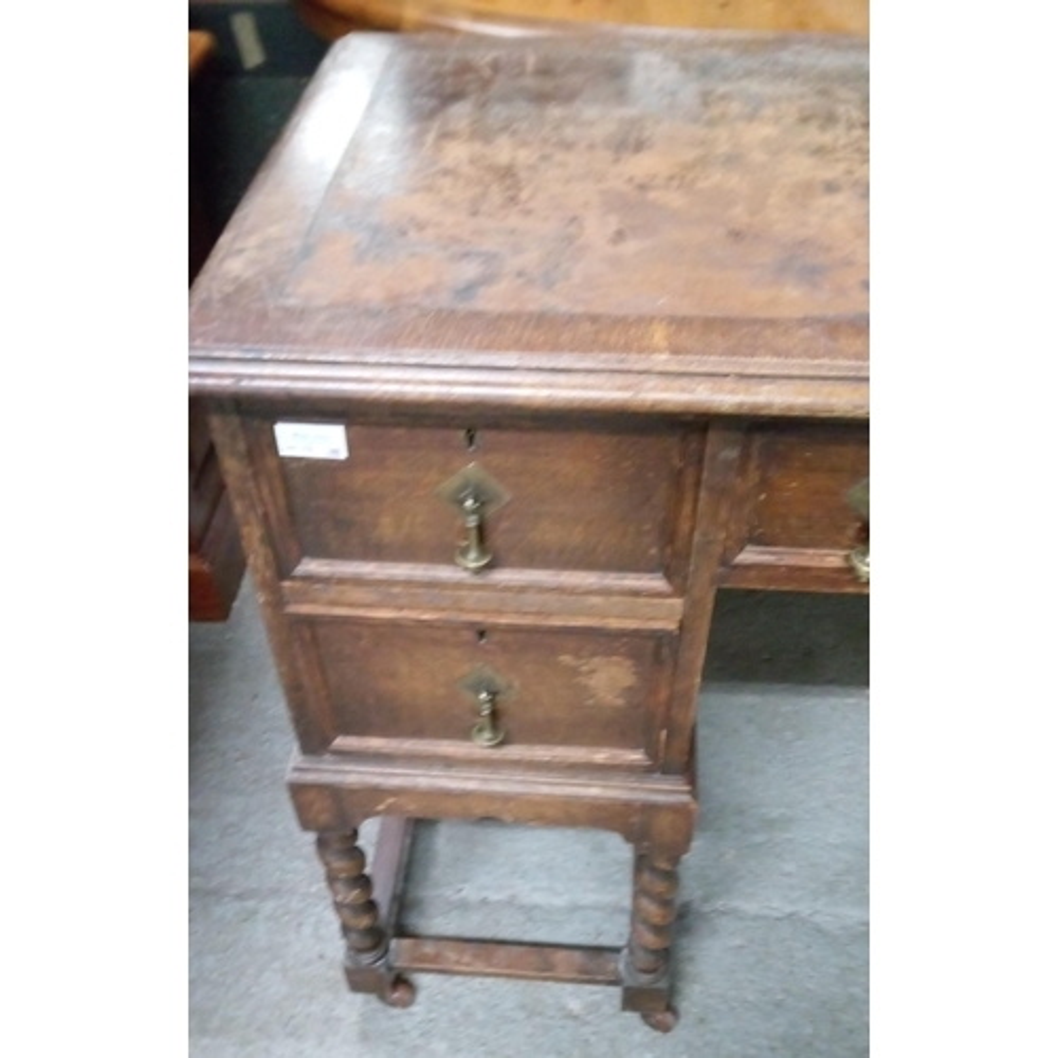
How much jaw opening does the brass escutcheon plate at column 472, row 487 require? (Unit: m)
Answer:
0.05 metres
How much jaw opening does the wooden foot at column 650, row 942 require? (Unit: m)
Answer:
0.04 metres
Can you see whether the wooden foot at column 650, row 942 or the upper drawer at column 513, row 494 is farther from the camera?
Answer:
The wooden foot
